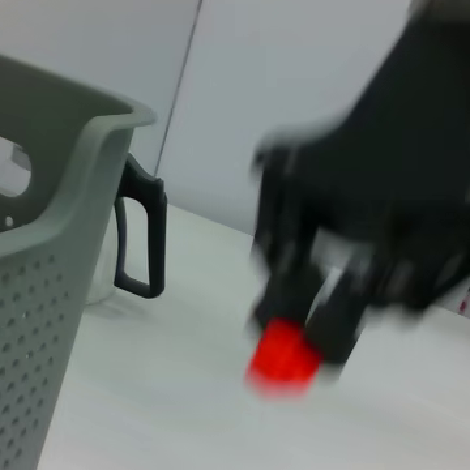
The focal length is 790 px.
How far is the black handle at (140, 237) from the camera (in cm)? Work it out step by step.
Physical size ≈ 10.1 cm
Edge pixels: (140, 166), (140, 295)
Size in pixels = 295 - 166 = 129 px
Depth = focal length × physical size / size in pixels = 790 × 10.1 / 129 = 61.9 cm
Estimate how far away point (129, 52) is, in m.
0.83
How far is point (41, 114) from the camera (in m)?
0.37
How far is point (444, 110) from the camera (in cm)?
33.0
